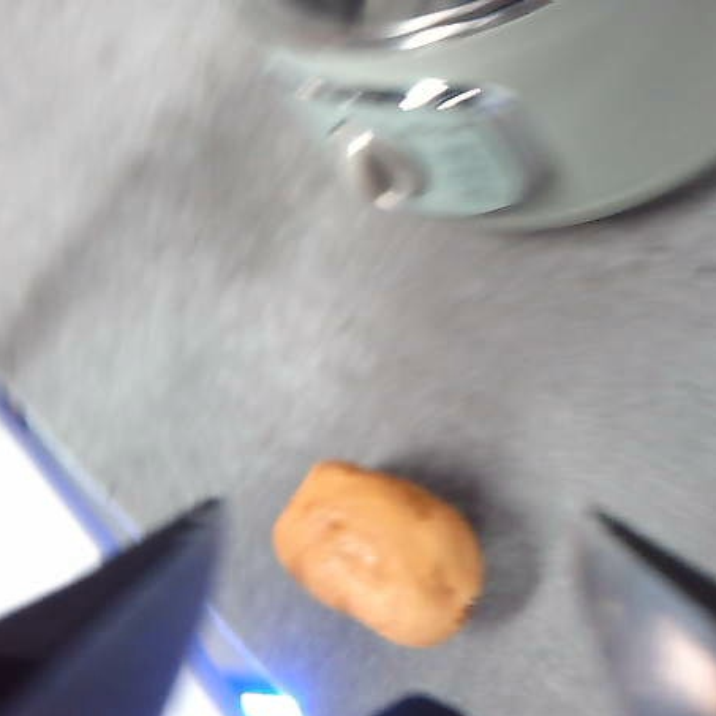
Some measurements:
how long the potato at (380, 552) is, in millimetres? 88 mm
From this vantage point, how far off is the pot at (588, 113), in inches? 9.6 in
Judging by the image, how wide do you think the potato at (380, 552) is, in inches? 2.2 in
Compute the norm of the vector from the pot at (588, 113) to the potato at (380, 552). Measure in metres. 0.174 m
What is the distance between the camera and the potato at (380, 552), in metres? 0.268 m
